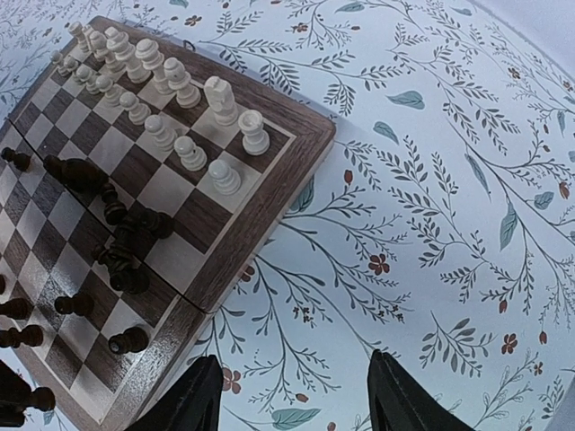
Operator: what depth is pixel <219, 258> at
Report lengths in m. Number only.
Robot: 0.173
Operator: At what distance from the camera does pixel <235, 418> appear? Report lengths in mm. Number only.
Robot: 173
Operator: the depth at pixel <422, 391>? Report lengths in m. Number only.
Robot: 0.066
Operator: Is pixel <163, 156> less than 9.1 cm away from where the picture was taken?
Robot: no
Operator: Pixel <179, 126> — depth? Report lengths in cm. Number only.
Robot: 19.5
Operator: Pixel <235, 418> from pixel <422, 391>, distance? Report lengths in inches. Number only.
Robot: 6.2
